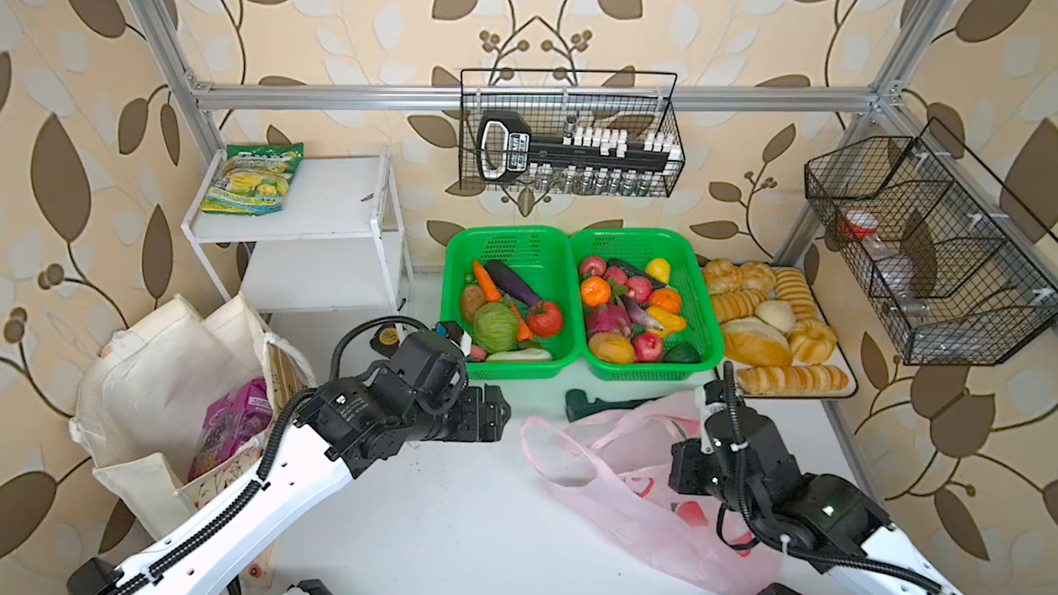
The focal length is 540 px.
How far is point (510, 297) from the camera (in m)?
1.12
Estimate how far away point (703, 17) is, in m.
0.85
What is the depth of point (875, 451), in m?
0.96
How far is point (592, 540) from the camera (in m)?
0.84
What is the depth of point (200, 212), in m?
0.84
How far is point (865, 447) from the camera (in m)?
0.99
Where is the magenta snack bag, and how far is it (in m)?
(225, 426), 0.841 m
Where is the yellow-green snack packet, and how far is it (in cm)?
(252, 181), 85.5 cm
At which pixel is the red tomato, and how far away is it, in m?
(544, 321), 1.043 m
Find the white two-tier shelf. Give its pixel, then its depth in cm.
(337, 240), 82.5 cm
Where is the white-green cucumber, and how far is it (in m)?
(528, 355), 1.023 m
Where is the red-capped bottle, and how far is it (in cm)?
(858, 225), 82.2 cm
